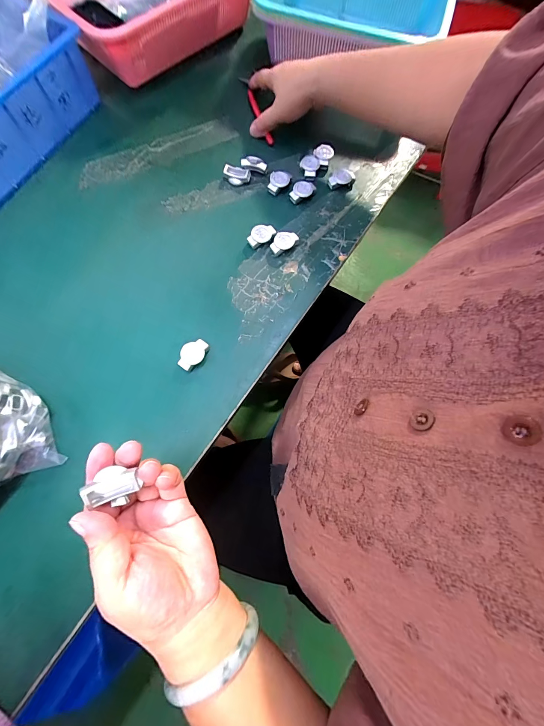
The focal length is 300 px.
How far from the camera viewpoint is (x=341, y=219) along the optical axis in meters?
0.40

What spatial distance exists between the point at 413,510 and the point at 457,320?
0.10 meters

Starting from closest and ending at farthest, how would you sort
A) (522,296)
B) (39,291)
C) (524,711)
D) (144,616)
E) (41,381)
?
1. (524,711)
2. (522,296)
3. (144,616)
4. (41,381)
5. (39,291)

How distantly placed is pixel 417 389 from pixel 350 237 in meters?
0.29

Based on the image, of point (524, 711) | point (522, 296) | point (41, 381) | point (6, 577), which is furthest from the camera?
point (41, 381)

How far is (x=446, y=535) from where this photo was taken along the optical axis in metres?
0.13

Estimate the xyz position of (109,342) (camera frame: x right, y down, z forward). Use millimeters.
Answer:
(-191, -24, 354)

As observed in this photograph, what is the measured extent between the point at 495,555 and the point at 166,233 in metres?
0.43

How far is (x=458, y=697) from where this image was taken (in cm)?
11.2

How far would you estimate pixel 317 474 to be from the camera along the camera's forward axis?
19.2 centimetres

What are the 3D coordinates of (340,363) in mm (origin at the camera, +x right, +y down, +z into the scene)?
(52, 1, 227)

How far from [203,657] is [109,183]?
50.9cm

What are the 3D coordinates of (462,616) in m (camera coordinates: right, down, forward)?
(0.076, 0.102, 0.120)

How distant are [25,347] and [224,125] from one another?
0.41 meters

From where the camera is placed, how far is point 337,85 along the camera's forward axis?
349 millimetres

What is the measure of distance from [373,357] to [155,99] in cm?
52.3

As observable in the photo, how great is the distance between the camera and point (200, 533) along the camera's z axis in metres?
0.22

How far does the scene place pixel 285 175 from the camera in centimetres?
40.4

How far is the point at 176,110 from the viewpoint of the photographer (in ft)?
1.46

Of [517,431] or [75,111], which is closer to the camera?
[517,431]

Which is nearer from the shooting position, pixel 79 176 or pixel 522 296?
pixel 522 296

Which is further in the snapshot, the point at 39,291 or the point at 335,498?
the point at 39,291

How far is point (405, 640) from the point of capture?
0.13 m
